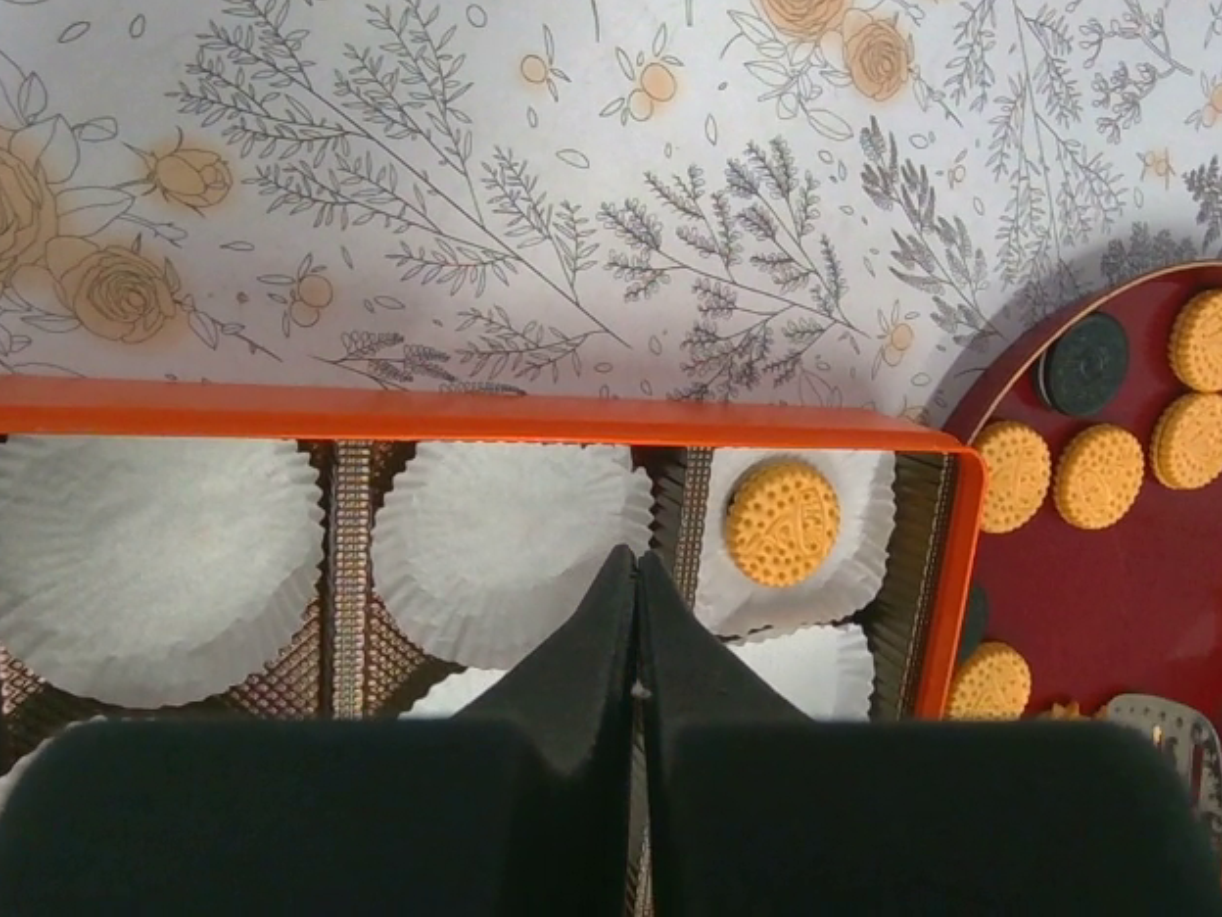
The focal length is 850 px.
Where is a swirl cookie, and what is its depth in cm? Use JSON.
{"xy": [784, 510], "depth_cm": 32.0}
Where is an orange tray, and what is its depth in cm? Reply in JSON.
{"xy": [345, 422], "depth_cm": 22.1}
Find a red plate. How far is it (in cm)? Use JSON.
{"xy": [1117, 598], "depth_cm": 42.2}
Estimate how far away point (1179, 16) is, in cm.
35.5
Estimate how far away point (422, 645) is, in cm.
28.0
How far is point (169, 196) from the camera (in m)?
0.237
